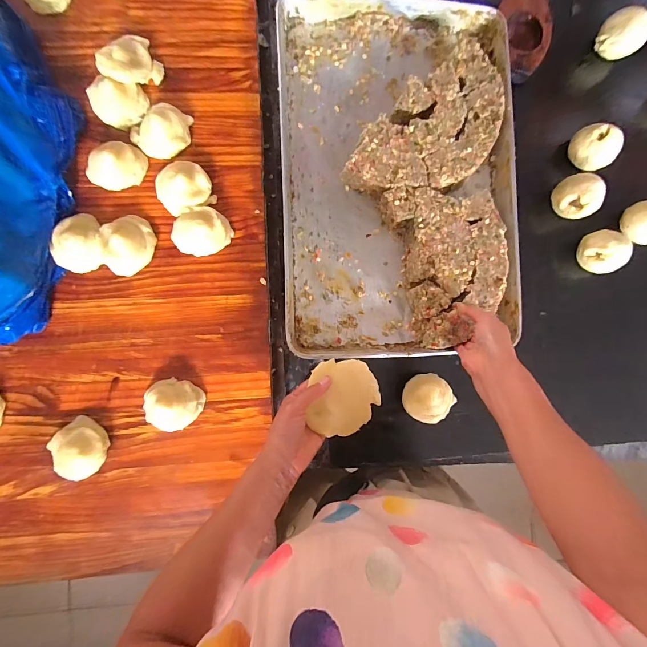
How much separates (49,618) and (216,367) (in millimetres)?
1468

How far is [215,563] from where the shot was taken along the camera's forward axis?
335 mm

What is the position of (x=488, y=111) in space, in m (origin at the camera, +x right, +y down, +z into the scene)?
(0.280, -0.360, 0.545)

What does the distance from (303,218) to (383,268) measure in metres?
0.17

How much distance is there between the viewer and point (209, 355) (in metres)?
0.51

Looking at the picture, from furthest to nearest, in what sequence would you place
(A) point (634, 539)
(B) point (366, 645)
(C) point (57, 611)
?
(C) point (57, 611), (A) point (634, 539), (B) point (366, 645)

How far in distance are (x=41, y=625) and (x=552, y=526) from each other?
176.7 cm

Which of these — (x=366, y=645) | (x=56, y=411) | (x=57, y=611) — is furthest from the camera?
(x=57, y=611)

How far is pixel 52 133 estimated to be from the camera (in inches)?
18.60

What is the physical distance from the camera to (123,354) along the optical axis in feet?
1.65

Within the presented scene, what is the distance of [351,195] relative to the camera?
22.55 inches

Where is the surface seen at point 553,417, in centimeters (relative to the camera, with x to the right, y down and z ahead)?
(23.7, 9.7, 33.0)

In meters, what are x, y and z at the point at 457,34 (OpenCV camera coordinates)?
(0.246, -0.531, 0.589)

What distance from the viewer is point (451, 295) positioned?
52.2cm

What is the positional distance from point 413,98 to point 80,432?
739mm

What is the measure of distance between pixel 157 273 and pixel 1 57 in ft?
1.14

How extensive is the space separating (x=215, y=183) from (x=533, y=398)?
1.763ft

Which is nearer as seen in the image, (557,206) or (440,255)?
(440,255)

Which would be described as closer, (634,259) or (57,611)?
(634,259)

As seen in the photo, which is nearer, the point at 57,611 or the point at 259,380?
the point at 259,380

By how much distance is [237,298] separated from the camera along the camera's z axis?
1.717 ft

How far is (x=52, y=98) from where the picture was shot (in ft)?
1.56

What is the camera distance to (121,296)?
510 mm
